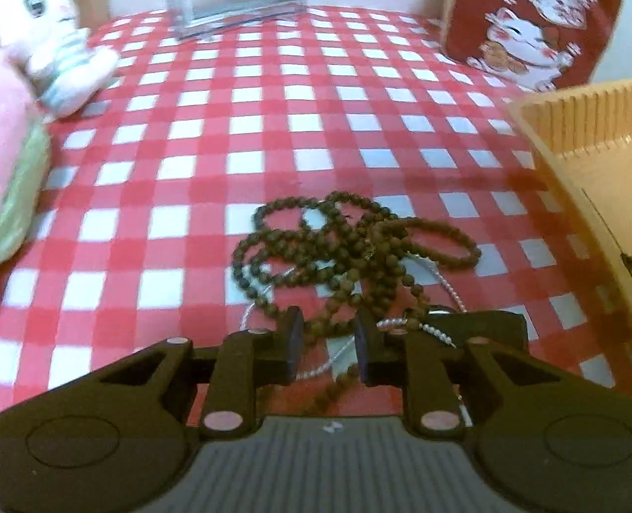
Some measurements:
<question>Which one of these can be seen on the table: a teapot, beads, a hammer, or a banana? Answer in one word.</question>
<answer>Beads</answer>
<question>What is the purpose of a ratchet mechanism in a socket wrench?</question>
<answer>It lets the handle swing back freely while turning the fastener in only one direction.</answer>
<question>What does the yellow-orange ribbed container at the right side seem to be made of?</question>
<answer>Molded plastic</answer>
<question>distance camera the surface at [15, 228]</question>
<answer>about 18.3 centimetres</answer>
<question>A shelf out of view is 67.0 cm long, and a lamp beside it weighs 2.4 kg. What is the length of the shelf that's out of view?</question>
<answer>67.0 cm</answer>
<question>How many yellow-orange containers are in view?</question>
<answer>Just one</answer>
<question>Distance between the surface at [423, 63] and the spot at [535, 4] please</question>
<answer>about 18.2 centimetres</answer>
